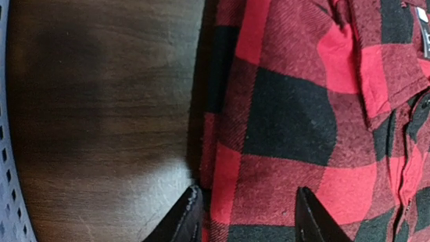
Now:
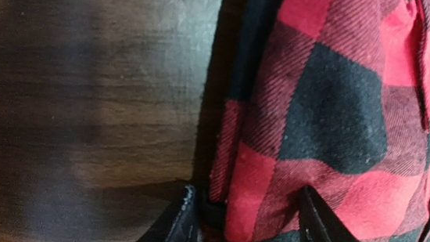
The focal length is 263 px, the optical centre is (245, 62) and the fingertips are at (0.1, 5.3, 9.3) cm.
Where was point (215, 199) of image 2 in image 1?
[204, 186]
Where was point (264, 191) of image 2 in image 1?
[236, 177]
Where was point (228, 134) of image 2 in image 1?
[208, 136]
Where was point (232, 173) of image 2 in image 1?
[214, 165]
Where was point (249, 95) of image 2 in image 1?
[221, 109]
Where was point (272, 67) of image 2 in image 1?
[234, 88]
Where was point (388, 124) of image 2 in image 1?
[337, 119]
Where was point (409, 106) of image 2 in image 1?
[352, 108]
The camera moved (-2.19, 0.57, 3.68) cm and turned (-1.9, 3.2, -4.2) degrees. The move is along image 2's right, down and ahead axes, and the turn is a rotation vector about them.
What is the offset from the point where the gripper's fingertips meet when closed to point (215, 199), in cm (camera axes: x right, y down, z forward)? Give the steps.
Same point in image 1: (204, 186)
Lens distortion: too large to triangulate
Depth ≈ 8.6 cm
Right of the camera ≈ -1.1 cm
Down from the camera ≈ 4.9 cm
Offset = (right, down, depth) - fingertips = (-1.1, 4.9, 8.6) - (0.1, 5.3, 9.3) = (-1.2, -0.4, -0.7) cm
Between the fingers? yes
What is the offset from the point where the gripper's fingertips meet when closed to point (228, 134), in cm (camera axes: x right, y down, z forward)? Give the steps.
Same point in image 1: (208, 136)
Lens distortion: small
Corrected for the turn = (208, 136) rotated by (1.9, -3.2, 4.2) degrees = (188, 124)
Parallax in x = 188 - 228 = -40 px
Pixels from centre = 188 - 245 = -57 px
Depth = (focal length × move right - pixels from centre × move ahead) / parallax = (263 × (-2.19) - (-57) × 3.68) / (-40) = (-575.97 - (-209.76)) / (-40) = -366.21 / (-40) = 9.2 cm
Right of the camera = (x - centre x) × depth / focal length = (228 - 245) × 9.2 / 263 = -0.6 cm
Down from the camera = (y - centre y) × depth / focal length = (134 - 62) × 9.2 / 263 = 2.5 cm
Offset = (right, down, depth) - fingertips = (-0.6, 2.5, 9.2) - (0.1, 5.3, 9.3) = (-0.7, -2.8, -0.1) cm
Between the fingers? no
